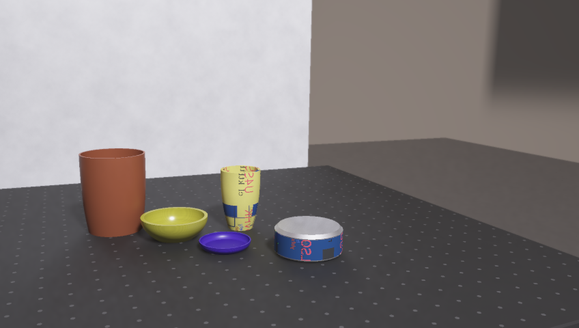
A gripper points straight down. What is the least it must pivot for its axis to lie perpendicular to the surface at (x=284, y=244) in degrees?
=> 90 degrees
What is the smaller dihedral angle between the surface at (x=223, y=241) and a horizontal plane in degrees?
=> 2 degrees
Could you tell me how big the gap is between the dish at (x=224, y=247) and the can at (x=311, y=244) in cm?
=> 3 cm
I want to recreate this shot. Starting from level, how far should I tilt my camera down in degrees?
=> 11 degrees
